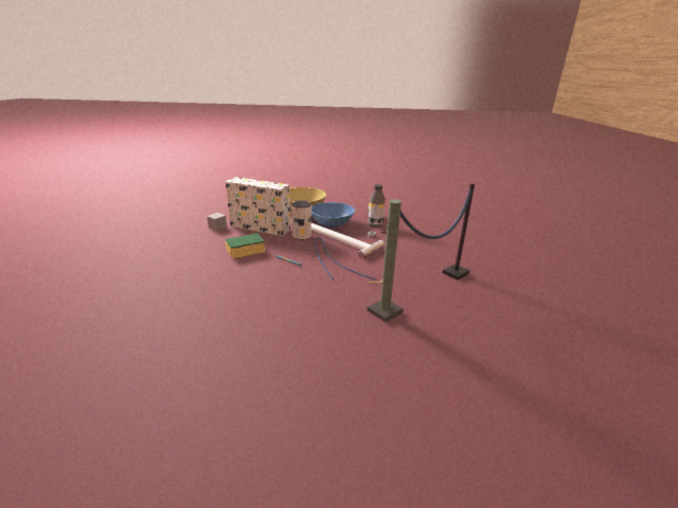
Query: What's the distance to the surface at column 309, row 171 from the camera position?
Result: 210 cm
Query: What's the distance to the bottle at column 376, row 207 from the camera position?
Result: 137 cm
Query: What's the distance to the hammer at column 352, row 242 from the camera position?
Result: 124 cm
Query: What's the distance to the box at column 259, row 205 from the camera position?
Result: 130 cm
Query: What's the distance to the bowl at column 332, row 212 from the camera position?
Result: 148 cm
